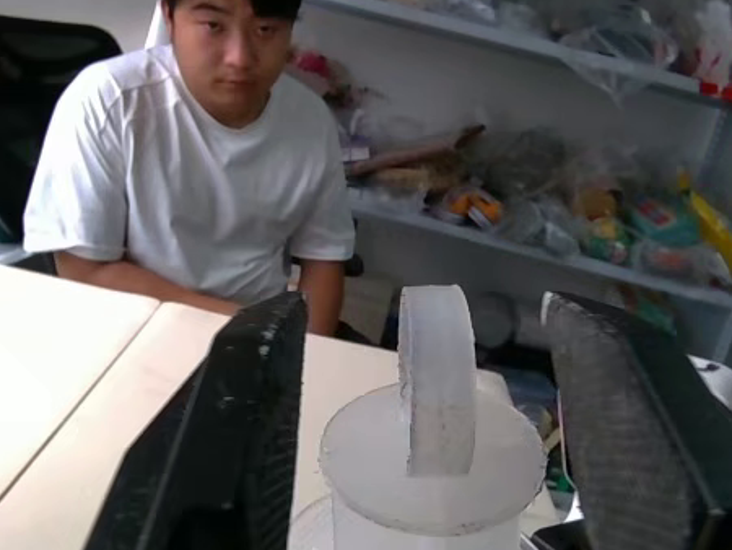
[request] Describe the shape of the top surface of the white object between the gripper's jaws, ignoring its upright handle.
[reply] The top surface is a round, flat disc.
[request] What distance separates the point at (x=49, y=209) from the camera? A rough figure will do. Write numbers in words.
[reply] thirty-five inches
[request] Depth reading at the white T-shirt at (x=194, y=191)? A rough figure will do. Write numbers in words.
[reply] thirty-six inches
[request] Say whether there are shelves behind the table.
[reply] Yes, there are shelves behind the table.
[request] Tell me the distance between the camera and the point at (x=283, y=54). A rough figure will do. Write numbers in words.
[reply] thirty-four inches
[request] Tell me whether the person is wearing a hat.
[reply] No, the person is not wearing a hat.
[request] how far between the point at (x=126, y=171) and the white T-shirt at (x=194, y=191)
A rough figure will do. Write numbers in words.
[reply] four inches
